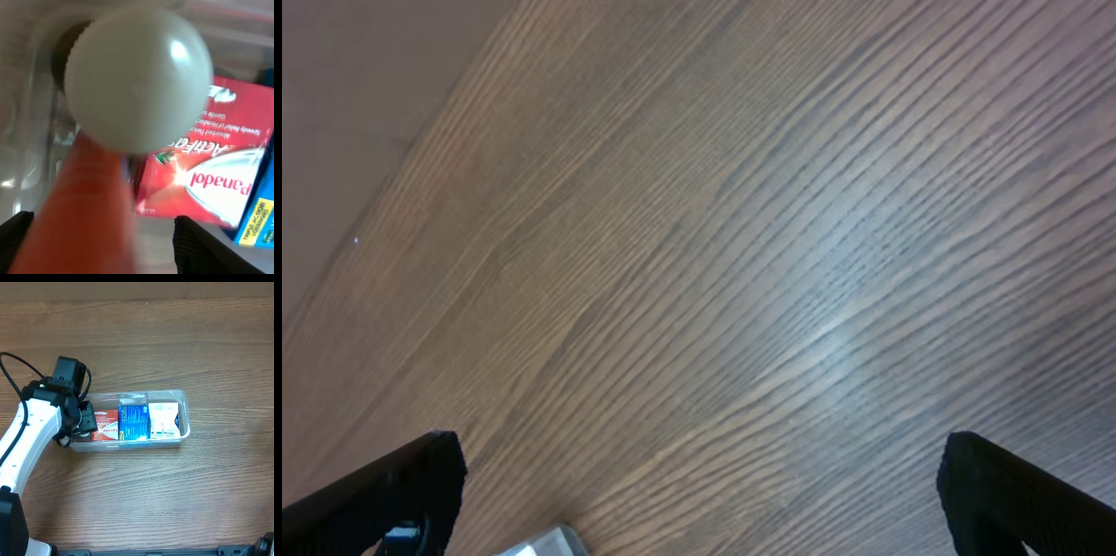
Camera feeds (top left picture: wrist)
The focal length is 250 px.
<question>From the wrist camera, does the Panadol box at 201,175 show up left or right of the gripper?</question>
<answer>Right.</answer>
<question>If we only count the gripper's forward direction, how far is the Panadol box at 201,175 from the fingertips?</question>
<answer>4.9 cm.</answer>
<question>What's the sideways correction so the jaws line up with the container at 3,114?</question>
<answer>Left: 6.5 cm.</answer>
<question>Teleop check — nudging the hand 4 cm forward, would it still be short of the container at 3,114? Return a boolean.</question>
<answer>True</answer>
